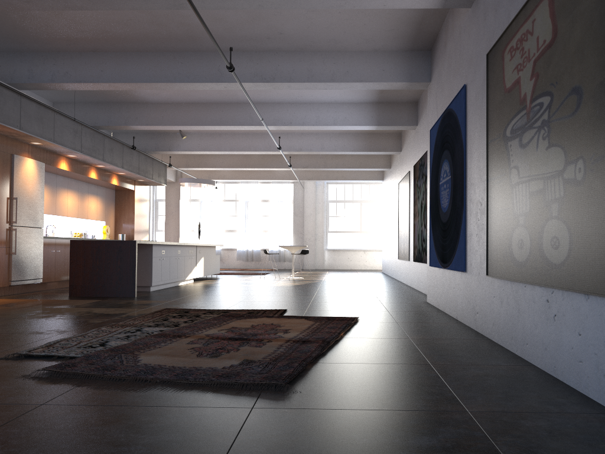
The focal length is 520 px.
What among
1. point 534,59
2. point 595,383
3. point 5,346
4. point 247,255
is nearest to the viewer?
point 595,383

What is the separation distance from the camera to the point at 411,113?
11.1 meters

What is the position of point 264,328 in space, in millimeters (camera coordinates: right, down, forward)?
(-603, 904, 5228)

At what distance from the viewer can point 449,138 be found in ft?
22.1

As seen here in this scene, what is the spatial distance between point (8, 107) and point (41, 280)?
3.37m

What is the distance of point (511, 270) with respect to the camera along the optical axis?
4.24 metres

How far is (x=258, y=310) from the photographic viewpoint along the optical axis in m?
6.87

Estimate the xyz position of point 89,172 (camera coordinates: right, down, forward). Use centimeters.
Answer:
(-534, -150, 1186)

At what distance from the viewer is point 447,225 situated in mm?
6801

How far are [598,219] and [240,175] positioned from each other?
17868 millimetres

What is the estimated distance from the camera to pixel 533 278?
3.76m

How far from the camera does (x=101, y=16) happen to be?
7.12m

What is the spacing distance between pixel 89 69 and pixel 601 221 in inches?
319

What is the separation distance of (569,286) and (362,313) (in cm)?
386

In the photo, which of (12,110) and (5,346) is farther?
(12,110)

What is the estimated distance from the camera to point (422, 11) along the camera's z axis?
6.89 meters

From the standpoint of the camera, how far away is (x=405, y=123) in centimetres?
1111

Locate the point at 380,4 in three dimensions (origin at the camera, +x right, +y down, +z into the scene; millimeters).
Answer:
(595, -2520, 5637)

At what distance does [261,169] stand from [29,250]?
28.8 ft

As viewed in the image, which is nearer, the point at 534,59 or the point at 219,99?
the point at 534,59

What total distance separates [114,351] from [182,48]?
575 cm

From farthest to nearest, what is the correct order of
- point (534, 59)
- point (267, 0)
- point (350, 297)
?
point (350, 297) → point (267, 0) → point (534, 59)

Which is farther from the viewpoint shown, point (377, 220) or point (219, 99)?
point (377, 220)
